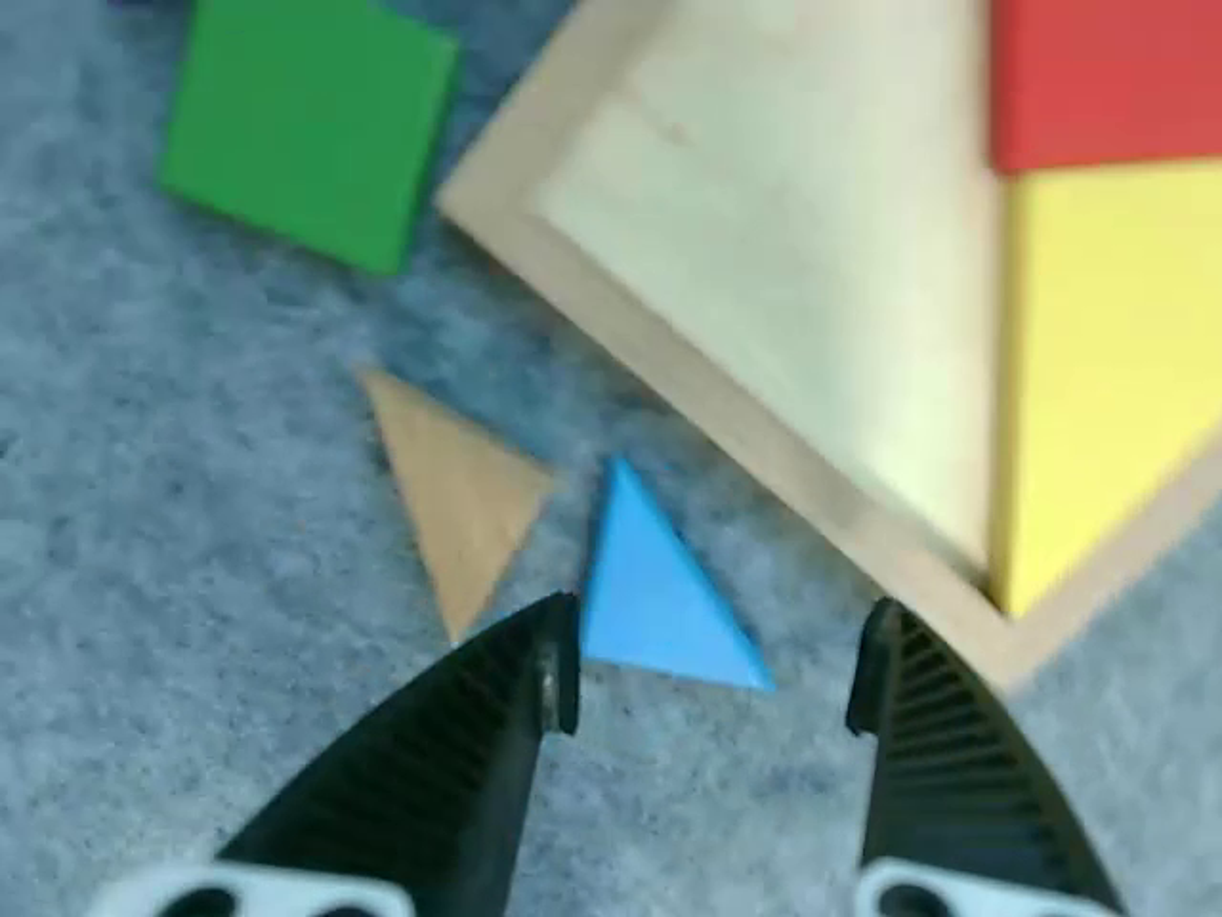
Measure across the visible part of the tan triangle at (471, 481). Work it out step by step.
Real span ~ 2.2 cm
Edges: (403, 505), (533, 460)
Span in pixels = sqrt((533 - 403)**2 + (505 - 460)**2) = 138 px
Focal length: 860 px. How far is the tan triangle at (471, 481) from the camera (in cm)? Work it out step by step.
Depth = focal length * real span / span in pixels = 860 * 2.2 / 138 = 13.7 cm
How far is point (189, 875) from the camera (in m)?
0.071
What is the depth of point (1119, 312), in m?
0.127
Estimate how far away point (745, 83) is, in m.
0.126
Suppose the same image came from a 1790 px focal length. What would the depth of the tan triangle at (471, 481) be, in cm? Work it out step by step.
Depth = focal length * real span / span in pixels = 1790 * 2.2 / 138 = 28.5 cm
